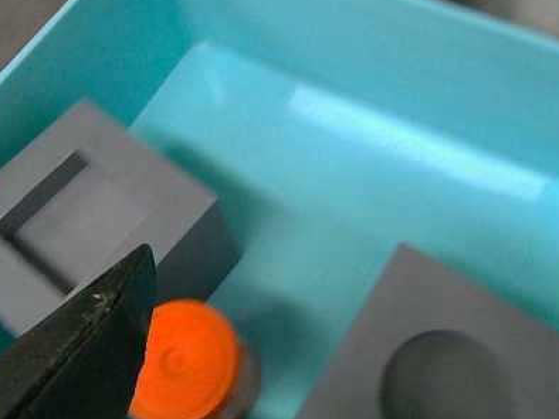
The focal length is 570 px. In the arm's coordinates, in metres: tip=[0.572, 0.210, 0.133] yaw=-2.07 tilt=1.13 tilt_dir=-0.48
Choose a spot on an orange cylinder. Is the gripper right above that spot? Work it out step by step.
Orange cylinder: at (197, 382)
Going straight down, the gripper lands at: (360, 393)
Gap right in the image ≈ -0.060 m
Gap up in the image ≈ 0.004 m
Image right, in the arm's axes = (cos(yaw), sin(yaw)) = (cos(-2.07), sin(-2.07)) = (-0.479, -0.878)
Image up, in the arm's axes = (-sin(yaw), cos(yaw)) = (0.878, -0.479)
Move = gap right × image right + gap up × image up = -0.060 × (-0.479, -0.878) + 0.004 × (0.878, -0.479) = (0.032, 0.051) m
Goal = tip + move = (0.572, 0.210) + (0.032, 0.051) = (0.604, 0.261) m
Distance to move = √(0.032² + 0.051²) = 0.060 m
Lined up (within 0.02 m)? 0.060 ≥ 0.02, so no
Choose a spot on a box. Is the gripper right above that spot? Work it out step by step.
Box: at (359, 115)
Going straight down, the gripper lands at: (360, 393)
Gap right in the image ≈ 0.003 m
Gap up in the image ≈ 0.176 m
Image right, in the arm's axes = (cos(yaw), sin(yaw)) = (cos(-2.07), sin(-2.07)) = (-0.479, -0.878)
Image up, in the arm's axes = (-sin(yaw), cos(yaw)) = (0.878, -0.479)
Move = gap right × image right + gap up × image up = 0.003 × (-0.479, -0.878) + 0.176 × (0.878, -0.479) = (0.153, -0.087) m
Goal = tip + move = (0.572, 0.210) + (0.153, -0.087) = (0.725, 0.123) m
Distance to move = √(0.153² + (-0.087)²) = 0.176 m
Lined up (within 0.02 m)? 0.176 ≥ 0.02, so no
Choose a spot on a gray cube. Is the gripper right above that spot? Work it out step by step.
Gray cube: at (84, 193)
Going straight down, the gripper lands at: (360, 393)
Gap right in the image ≈ -0.127 m
Gap up in the image ≈ 0.086 m
Image right, in the arm's axes = (cos(yaw), sin(yaw)) = (cos(-2.07), sin(-2.07)) = (-0.479, -0.878)
Image up, in the arm's axes = (-sin(yaw), cos(yaw)) = (0.878, -0.479)
Move = gap right × image right + gap up × image up = -0.127 × (-0.479, -0.878) + 0.086 × (0.878, -0.479) = (0.136, 0.070) m
Goal = tip + move = (0.572, 0.210) + (0.136, 0.070) = (0.708, 0.280) m
Distance to move = √(0.136² + 0.070²) = 0.153 m
Lined up (within 0.02 m)? 0.153 ≥ 0.02, so no
